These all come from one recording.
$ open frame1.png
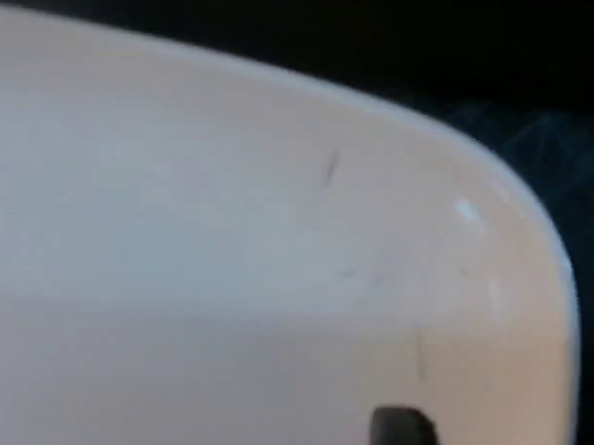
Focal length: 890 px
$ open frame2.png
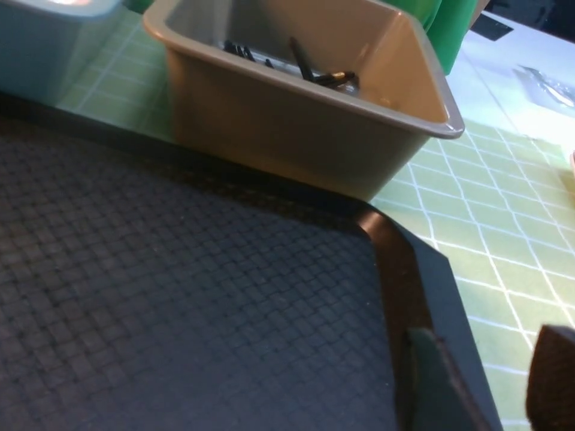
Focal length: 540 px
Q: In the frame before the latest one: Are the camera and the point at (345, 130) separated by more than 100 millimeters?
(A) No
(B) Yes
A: B
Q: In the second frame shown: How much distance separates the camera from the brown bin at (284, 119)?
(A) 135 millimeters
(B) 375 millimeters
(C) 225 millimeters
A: B
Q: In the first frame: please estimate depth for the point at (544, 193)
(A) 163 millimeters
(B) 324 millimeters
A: A
